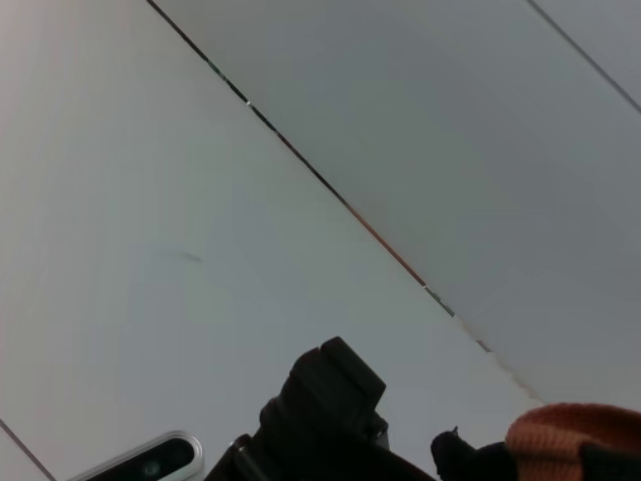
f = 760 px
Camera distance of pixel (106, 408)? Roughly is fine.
The estimated depth of pixel (106, 408) from the camera is 30 inches.
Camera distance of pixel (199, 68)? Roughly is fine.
The estimated depth of pixel (199, 68) from the camera is 34 inches.
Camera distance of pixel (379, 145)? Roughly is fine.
The estimated depth of pixel (379, 145) from the camera is 31 inches.
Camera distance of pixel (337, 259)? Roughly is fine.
The estimated depth of pixel (337, 259) from the camera is 33 inches.
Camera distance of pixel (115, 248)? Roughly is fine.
The estimated depth of pixel (115, 248) from the camera is 31 inches.
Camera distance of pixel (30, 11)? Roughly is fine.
The estimated depth of pixel (30, 11) from the camera is 33 inches.
